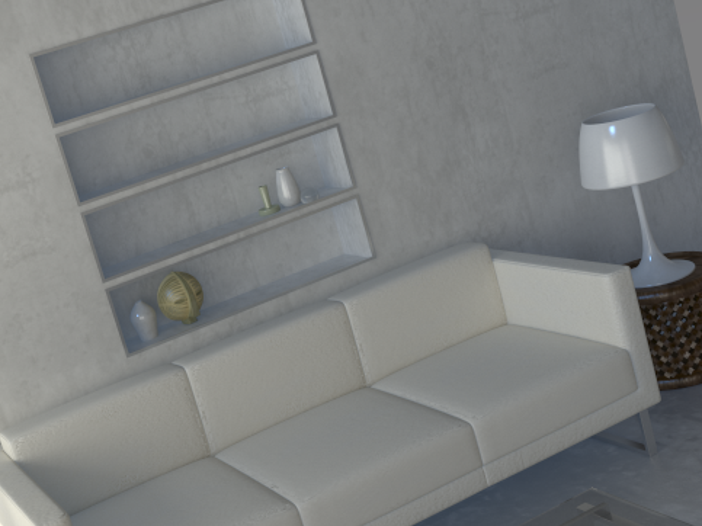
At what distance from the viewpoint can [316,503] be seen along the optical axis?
3434mm

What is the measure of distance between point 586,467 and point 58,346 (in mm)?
1666

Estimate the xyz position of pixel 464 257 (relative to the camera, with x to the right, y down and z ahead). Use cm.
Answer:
(37, -2, 430)

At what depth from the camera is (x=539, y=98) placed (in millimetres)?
4680

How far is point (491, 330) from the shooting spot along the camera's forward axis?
14.3 feet

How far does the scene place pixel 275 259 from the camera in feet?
14.7

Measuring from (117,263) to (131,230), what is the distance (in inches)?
4.7

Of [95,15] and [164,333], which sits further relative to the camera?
[164,333]

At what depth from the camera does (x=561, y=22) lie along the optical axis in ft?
15.4

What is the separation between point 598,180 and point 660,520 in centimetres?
149

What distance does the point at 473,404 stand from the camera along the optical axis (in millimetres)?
3733

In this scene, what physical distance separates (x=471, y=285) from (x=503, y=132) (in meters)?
0.63

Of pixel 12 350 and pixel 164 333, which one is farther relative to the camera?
pixel 164 333

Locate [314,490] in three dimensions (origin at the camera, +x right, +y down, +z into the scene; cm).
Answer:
(-10, 61, 346)

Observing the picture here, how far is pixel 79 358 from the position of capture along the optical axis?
3.96 meters

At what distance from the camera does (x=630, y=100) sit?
4.87 meters

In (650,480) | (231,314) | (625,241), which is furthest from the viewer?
(625,241)

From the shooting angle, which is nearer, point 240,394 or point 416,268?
point 240,394

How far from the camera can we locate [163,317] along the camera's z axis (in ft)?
14.1

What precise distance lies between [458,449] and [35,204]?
1.45 meters

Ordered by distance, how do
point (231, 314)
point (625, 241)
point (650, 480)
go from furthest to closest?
point (625, 241) > point (231, 314) > point (650, 480)

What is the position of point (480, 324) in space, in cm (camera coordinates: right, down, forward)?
(43, 21, 435)

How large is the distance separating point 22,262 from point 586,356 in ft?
5.61
